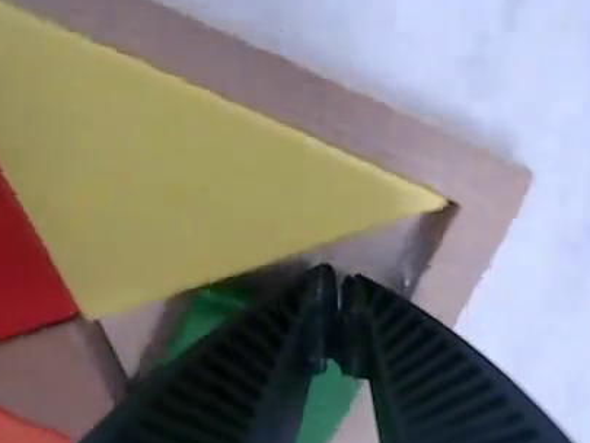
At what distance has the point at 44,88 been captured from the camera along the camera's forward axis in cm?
11.8

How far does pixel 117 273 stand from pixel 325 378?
0.151 ft

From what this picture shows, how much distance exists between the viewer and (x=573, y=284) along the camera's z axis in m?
0.132

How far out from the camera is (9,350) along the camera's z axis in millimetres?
137

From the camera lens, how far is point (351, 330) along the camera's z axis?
0.118 m

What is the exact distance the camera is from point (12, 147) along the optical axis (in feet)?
0.399

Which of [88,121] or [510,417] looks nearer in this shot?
[510,417]

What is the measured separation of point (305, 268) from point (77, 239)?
0.043 meters

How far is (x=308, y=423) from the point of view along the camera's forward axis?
14.1 cm

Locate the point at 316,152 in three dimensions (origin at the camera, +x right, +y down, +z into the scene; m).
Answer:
(0.004, -0.013, 0.119)

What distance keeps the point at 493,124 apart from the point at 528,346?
0.159ft

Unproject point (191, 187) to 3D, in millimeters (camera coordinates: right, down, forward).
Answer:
(-19, -6, 124)

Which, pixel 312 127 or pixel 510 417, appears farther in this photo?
pixel 312 127

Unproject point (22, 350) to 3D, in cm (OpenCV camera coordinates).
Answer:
(-5.3, 2.5, 13.7)

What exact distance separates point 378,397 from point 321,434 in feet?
0.139

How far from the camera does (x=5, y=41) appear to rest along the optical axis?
115 millimetres

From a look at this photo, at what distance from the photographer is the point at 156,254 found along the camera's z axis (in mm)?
129

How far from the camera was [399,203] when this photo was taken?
4.81 inches

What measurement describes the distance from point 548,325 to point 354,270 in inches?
1.66

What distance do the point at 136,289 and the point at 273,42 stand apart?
0.178ft

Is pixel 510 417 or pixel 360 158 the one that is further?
pixel 360 158
